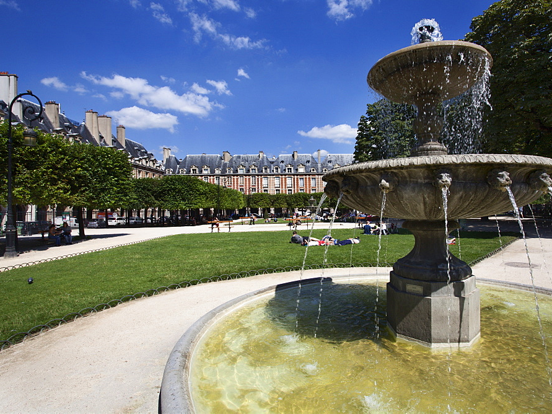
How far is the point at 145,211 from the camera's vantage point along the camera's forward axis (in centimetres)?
4234

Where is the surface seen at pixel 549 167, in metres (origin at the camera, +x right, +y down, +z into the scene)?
(2.88, -0.42, 3.18)

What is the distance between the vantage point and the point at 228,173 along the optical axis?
75804 millimetres

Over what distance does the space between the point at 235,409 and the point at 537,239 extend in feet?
59.6

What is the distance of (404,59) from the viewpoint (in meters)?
4.19

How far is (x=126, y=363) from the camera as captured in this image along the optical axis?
12.2 ft

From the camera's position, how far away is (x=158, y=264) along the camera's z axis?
10.7m

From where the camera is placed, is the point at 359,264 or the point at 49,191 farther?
the point at 49,191

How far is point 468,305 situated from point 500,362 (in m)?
0.63

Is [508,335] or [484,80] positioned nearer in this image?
[508,335]

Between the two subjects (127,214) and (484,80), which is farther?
(127,214)

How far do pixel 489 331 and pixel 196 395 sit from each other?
3.78 meters

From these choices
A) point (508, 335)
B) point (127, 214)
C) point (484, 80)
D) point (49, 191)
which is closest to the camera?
point (508, 335)

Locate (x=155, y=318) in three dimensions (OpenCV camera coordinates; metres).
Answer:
(-2.02, 1.88, 5.32)

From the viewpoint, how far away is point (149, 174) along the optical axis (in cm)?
6612

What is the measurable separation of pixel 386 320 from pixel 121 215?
59591 millimetres

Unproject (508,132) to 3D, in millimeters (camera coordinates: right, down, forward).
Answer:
(13466, -4275, 17505)

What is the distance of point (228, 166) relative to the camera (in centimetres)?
7700

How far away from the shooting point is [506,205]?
3.49 meters

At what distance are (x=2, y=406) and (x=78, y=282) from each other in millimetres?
5726

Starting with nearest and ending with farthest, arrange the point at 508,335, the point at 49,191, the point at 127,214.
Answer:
1. the point at 508,335
2. the point at 49,191
3. the point at 127,214

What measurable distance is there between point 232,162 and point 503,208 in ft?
250

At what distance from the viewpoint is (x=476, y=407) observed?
2553mm
